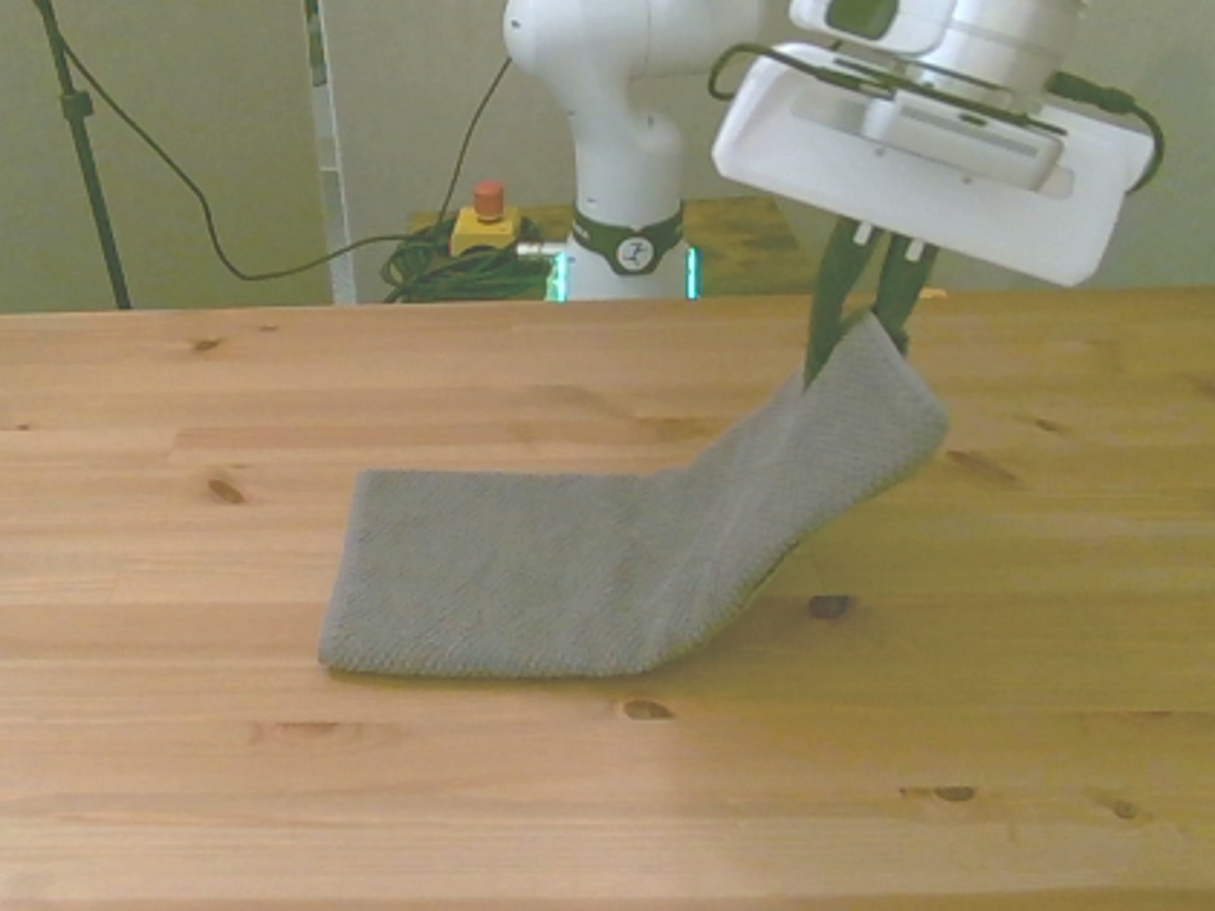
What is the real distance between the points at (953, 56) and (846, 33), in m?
0.049
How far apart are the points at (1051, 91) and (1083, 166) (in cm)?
4.0
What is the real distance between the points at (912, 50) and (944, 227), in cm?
9.2
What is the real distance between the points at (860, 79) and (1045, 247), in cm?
12.4
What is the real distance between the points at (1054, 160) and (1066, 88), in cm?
3.5
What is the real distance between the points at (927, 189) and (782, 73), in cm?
9.2
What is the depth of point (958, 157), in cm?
55.7
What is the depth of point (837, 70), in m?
0.552
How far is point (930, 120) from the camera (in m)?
0.557
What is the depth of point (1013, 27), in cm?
51.3
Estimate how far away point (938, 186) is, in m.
0.562
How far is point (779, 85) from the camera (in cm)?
56.2
